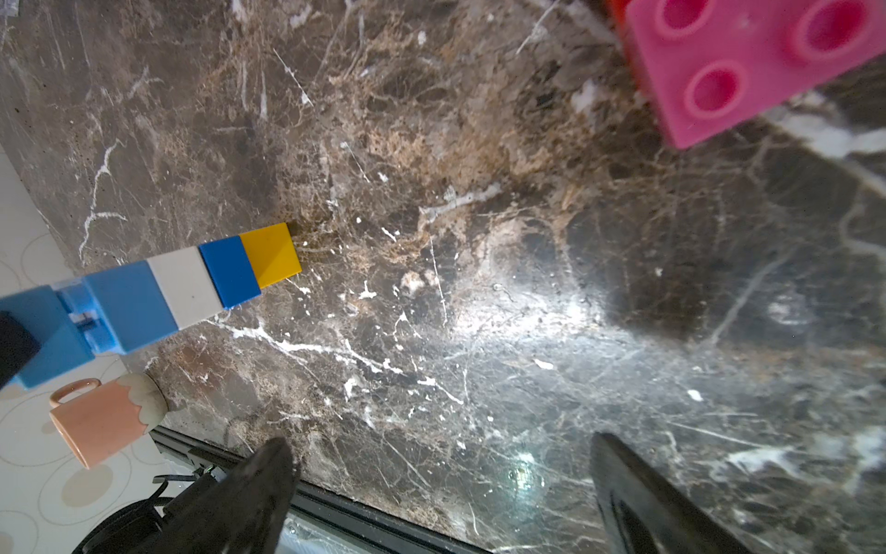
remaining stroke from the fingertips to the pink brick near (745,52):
0.9 cm
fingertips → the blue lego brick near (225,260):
13.8 cm
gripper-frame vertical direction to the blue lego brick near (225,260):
up
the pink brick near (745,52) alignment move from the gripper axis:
5.8 cm to the right, then 9.7 cm up
